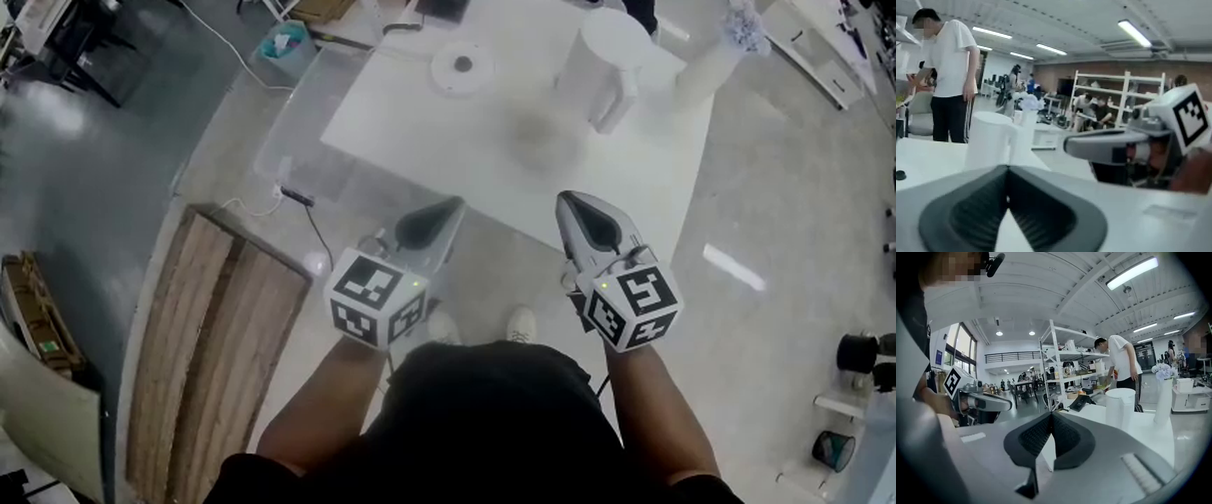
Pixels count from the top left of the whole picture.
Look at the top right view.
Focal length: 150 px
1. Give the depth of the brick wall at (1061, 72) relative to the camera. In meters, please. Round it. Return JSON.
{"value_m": 5.75}
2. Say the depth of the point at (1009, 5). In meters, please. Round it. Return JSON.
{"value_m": 2.54}
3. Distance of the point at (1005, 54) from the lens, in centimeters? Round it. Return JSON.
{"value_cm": 409}
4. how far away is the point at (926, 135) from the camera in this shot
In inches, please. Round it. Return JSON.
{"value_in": 47}
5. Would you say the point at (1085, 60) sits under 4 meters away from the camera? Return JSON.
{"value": false}
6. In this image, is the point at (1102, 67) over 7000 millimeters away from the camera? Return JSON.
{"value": false}
